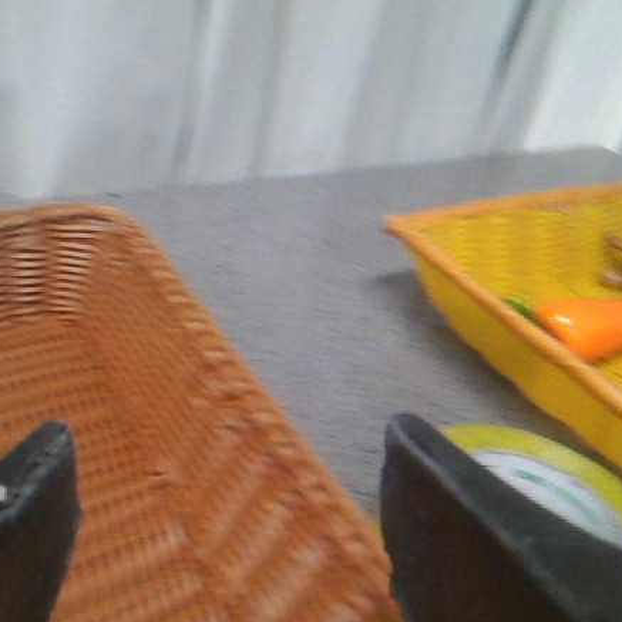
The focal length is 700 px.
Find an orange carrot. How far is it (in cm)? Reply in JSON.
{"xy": [599, 328], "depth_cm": 41.8}
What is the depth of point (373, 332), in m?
0.458
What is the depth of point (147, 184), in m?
0.587
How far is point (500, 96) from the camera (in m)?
0.711
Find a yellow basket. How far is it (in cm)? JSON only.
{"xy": [533, 249], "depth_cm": 49.3}
